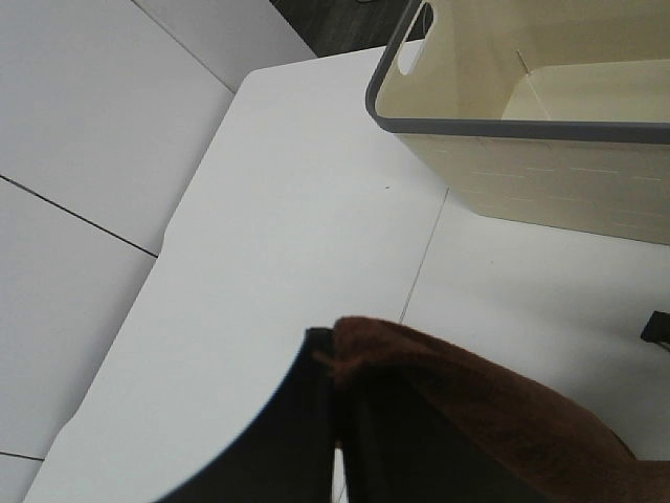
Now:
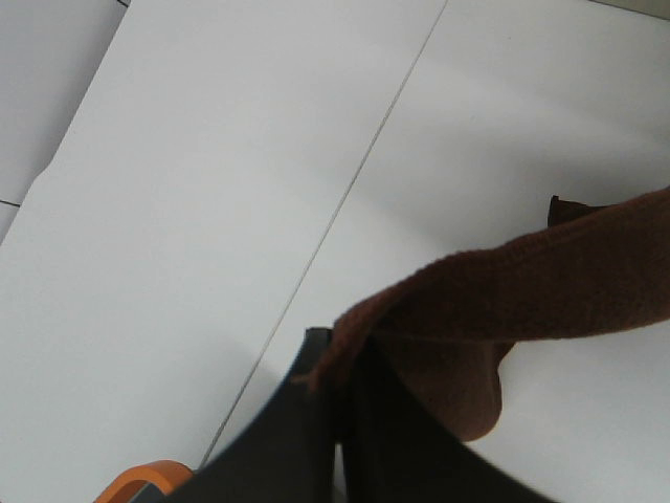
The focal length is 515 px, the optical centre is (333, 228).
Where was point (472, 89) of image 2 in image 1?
[467, 312]
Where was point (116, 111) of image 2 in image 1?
[143, 356]
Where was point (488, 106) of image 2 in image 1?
[484, 326]
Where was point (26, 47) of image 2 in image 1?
[65, 307]
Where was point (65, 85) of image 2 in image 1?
[96, 336]
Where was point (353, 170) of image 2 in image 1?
hidden
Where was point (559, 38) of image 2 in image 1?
[533, 262]
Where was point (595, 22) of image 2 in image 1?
[560, 247]
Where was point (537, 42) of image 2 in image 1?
[515, 267]
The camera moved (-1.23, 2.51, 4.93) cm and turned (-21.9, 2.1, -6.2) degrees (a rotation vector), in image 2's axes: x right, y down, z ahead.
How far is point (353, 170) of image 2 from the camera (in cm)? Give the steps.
In image 1: hidden, so can't triangulate
Depth by eye ≈ 57.3 cm
